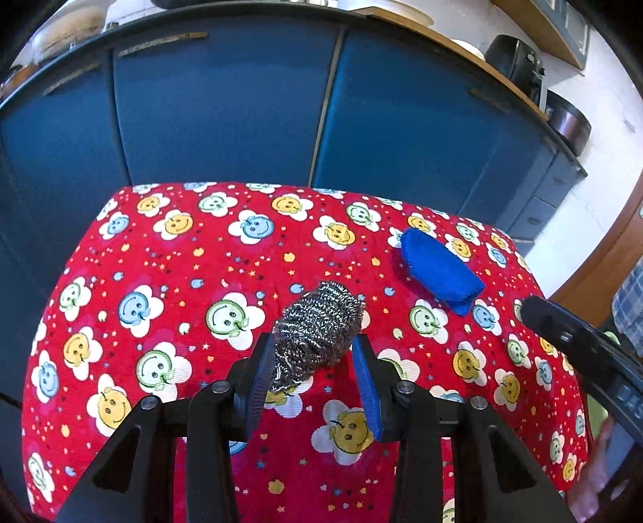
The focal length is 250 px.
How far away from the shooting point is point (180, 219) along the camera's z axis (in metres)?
0.200

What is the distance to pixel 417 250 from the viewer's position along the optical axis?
0.184 meters

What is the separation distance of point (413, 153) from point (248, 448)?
56.4 cm

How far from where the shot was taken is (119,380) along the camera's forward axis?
11.0cm

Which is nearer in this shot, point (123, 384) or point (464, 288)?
point (123, 384)

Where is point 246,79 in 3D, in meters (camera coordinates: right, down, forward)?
(-0.109, -0.309, 0.290)

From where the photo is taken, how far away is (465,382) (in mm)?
148

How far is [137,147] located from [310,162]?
33.8 centimetres

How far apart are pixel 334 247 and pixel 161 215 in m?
0.168

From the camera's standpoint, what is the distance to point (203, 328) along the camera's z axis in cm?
14.7

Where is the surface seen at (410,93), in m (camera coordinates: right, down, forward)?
(0.179, -0.340, 0.348)

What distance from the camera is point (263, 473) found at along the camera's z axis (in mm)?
99

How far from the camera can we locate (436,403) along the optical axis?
67mm

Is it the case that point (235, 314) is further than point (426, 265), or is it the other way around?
point (426, 265)

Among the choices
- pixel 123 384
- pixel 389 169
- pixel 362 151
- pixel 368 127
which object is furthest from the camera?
pixel 389 169

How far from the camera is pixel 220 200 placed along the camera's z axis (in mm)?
225

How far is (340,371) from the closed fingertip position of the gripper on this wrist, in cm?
3.2

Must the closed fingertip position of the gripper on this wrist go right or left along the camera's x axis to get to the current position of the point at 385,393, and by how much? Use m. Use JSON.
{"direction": "right", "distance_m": 0.024}

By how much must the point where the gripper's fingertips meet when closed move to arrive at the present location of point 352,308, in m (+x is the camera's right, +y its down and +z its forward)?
(0.020, -0.017, 0.002)

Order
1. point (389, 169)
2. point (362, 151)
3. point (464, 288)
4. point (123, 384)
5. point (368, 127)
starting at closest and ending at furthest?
point (123, 384) < point (464, 288) < point (368, 127) < point (362, 151) < point (389, 169)

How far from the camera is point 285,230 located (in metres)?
0.212

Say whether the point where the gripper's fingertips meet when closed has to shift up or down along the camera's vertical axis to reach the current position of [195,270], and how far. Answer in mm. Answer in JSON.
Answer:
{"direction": "up", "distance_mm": 38}

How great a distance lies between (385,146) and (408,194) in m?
0.159

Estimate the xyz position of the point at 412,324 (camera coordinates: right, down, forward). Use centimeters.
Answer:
(7.3, 3.7, 17.4)

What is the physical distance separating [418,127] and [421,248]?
0.383m

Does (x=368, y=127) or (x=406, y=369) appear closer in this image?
(x=406, y=369)

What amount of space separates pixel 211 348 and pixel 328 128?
41.2 centimetres
